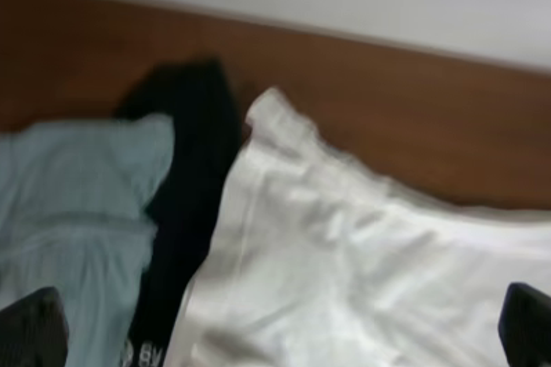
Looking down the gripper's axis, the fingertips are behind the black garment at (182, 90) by twelve inches.
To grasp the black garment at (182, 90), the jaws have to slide left.
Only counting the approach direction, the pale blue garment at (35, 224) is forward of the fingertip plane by eight inches.
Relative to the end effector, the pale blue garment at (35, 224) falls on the left.
